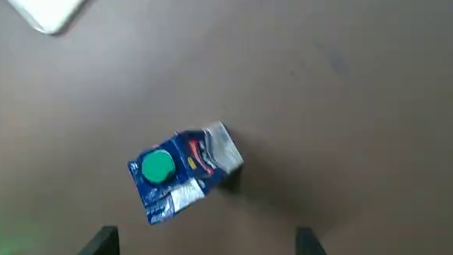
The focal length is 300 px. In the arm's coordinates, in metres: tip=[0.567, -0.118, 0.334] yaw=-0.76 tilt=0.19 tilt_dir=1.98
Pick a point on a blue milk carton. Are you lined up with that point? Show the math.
Blue milk carton: pixel (183, 170)
Where the gripper would land: (257, 150)
Offset right in the picture: about -0.062 m
Offset up in the picture: about 0.002 m
Picture right, in the arm's axes = (cos(yaw), sin(yaw)) = (cos(-0.76), sin(-0.76)) = (0.725, -0.689)
Picture up, in the arm's axes = (-sin(yaw), cos(yaw)) = (0.689, 0.725)
Move = offset right * picture right + offset up * picture up = -0.062 * (0.725, -0.689) + 0.002 * (0.689, 0.725) = (-0.044, 0.044) m
Goal = tip + move = (0.567, -0.118) + (-0.044, 0.044) = (0.523, -0.074) m
Distance to move = sqrt((-0.044)^2 + 0.044^2) = 0.062 m
Lined up (within 0.02 m)? 0.062 >= 0.02, so no
